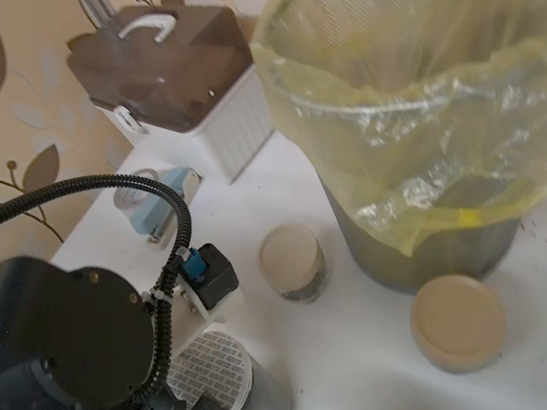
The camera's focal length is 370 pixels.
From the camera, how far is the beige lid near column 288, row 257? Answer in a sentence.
I'd estimate 0.472 m.
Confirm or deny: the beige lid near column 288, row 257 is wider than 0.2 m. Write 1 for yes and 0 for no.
0
